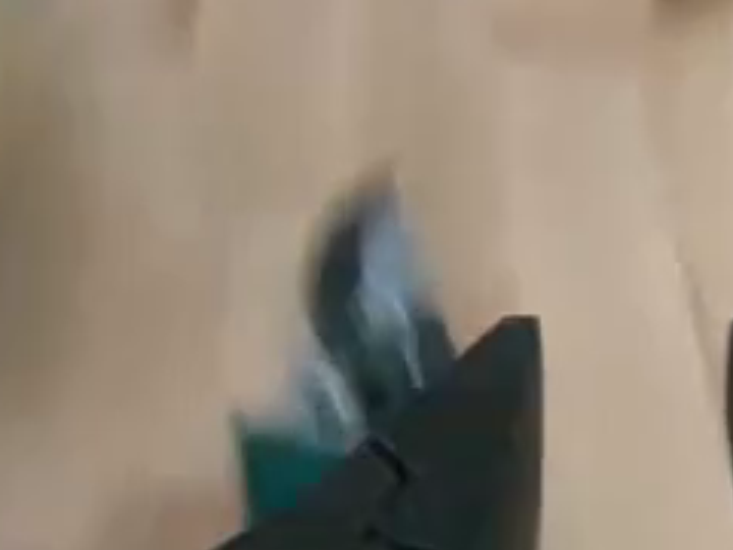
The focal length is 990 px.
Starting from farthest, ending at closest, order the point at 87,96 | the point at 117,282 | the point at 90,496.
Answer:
the point at 87,96, the point at 117,282, the point at 90,496

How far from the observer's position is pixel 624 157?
24.8 centimetres

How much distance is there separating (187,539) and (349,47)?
0.154 metres

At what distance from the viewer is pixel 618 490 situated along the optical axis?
0.193 meters

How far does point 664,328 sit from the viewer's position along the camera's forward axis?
0.217 meters

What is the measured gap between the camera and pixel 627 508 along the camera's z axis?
191 millimetres

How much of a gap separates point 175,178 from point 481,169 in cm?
7.1

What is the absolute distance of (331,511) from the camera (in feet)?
0.220

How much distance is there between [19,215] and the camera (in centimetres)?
22.9

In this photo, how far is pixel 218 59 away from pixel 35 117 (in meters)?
0.046

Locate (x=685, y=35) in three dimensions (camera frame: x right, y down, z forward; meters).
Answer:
(0.096, -0.072, 0.283)

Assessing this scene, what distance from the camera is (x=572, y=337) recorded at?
21.4cm

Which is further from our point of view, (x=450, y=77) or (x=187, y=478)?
(x=450, y=77)

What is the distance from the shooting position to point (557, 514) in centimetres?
19.0

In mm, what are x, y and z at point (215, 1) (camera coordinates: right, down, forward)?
(-44, -81, 298)

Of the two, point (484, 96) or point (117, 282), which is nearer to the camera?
point (117, 282)

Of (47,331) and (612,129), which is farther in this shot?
(612,129)

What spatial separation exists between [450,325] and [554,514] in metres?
0.047

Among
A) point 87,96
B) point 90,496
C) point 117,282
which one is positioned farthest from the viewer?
point 87,96

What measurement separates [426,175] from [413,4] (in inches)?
3.45

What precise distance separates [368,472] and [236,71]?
201 mm

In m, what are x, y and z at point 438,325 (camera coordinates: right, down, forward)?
(0.016, 0.011, 0.216)

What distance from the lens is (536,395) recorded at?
0.293 feet
